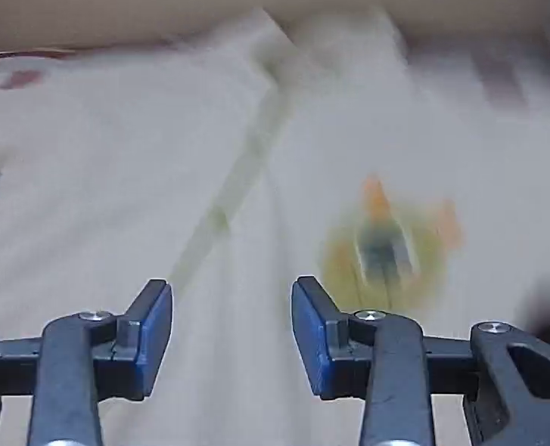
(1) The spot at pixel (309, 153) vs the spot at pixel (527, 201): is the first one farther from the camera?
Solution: Yes
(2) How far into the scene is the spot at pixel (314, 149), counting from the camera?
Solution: ~49.4 centimetres
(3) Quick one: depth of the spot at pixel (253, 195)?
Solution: ~47.6 centimetres
